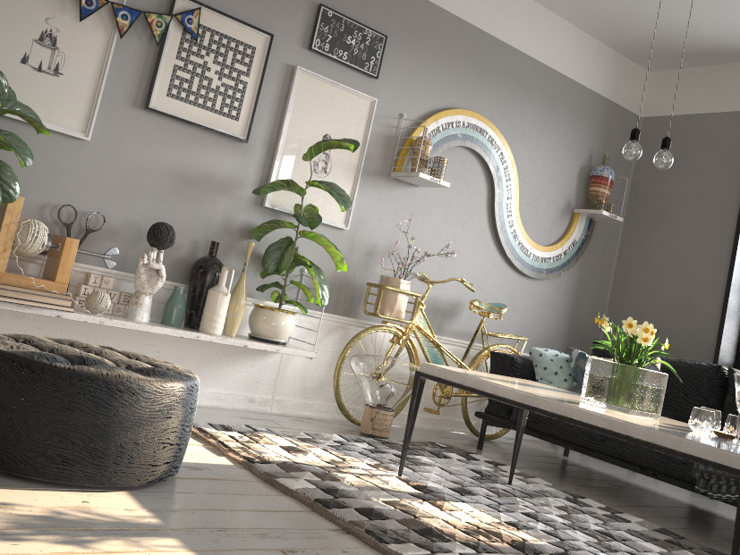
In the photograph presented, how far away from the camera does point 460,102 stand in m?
5.07

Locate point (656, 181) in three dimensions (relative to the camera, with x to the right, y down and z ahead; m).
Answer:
(2.21, -0.74, 6.06)

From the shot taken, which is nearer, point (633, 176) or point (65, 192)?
point (65, 192)

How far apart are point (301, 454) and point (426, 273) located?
191 cm

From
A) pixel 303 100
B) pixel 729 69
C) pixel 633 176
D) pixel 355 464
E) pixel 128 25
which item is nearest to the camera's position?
pixel 355 464

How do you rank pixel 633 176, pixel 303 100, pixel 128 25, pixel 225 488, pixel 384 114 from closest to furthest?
pixel 225 488, pixel 128 25, pixel 303 100, pixel 384 114, pixel 633 176

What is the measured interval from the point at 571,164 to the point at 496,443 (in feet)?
6.92

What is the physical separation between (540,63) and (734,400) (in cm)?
262

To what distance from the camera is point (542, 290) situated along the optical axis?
5.74m

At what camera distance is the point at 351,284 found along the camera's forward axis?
4.71 metres

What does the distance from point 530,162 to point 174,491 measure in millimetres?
3777

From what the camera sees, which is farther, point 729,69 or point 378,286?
point 729,69

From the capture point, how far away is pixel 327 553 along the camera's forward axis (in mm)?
2260

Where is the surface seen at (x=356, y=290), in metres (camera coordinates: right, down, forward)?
(-0.08, 0.08, 4.73)

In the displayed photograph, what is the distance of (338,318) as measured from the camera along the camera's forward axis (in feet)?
15.2

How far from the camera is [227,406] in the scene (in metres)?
4.27

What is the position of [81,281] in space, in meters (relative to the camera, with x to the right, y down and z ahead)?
(-1.36, 0.02, 3.76)

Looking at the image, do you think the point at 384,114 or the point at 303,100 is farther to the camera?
the point at 384,114

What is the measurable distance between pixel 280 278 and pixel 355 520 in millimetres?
2036

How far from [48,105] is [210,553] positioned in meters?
2.35

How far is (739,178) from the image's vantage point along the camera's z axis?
5537 mm

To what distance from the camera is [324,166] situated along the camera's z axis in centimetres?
448

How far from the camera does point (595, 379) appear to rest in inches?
119
